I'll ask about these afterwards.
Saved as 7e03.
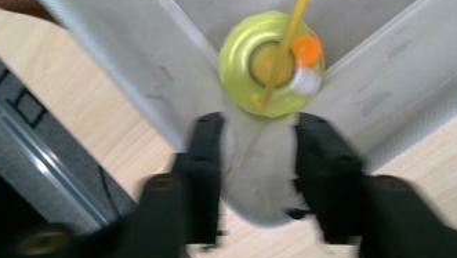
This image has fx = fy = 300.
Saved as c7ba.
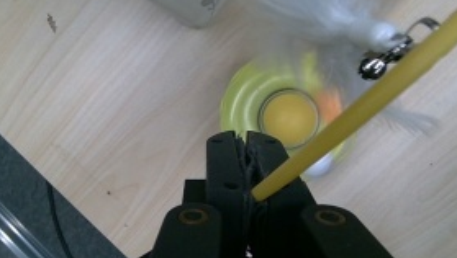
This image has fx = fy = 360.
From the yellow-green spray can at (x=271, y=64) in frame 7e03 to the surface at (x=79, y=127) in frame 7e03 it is 0.242 m.
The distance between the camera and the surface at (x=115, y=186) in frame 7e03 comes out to 1.113 m.
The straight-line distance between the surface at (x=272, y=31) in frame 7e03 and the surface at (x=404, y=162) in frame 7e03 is 0.189 m.
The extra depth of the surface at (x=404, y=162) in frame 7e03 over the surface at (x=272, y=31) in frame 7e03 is 0.063 m.
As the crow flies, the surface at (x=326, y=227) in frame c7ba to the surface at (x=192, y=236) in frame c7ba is 0.026 m.
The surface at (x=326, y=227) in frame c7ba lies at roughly 0.070 m from the camera.
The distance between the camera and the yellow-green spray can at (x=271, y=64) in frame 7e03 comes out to 0.237 m.
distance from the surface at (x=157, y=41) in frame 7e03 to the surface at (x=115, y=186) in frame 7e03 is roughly 1.027 m
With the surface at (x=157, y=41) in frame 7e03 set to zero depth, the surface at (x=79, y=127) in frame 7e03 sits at 0.156 m.
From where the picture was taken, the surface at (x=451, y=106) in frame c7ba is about 0.255 m away.
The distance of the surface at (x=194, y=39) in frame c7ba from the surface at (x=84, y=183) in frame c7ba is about 0.155 m.
